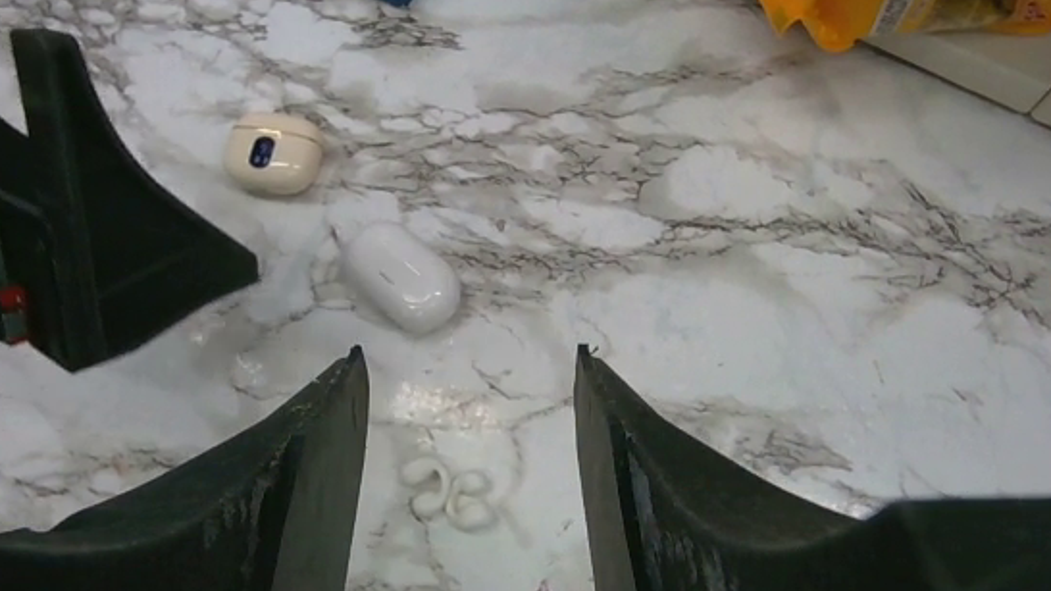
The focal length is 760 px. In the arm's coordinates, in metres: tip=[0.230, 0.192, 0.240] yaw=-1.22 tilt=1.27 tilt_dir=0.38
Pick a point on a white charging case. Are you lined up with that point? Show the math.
White charging case: pixel (399, 274)
Going straight down, the gripper lands at: (535, 504)
Offset right in the image ≈ -0.062 m
Offset up in the image ≈ 0.109 m
Image right, in the arm's axes = (cos(yaw), sin(yaw)) = (cos(-1.22), sin(-1.22)) = (0.344, -0.939)
Image up, in the arm's axes = (-sin(yaw), cos(yaw)) = (0.939, 0.344)
Move = offset right · image right + offset up · image up = -0.062 · (0.344, -0.939) + 0.109 · (0.939, 0.344) = (0.081, 0.096) m
Goal = tip + move = (0.230, 0.192) + (0.081, 0.096) = (0.311, 0.288) m
Length of the move = √(0.081² + 0.096²) = 0.126 m
Lined up (within 0.02 m)? 0.126 ≥ 0.02, so no
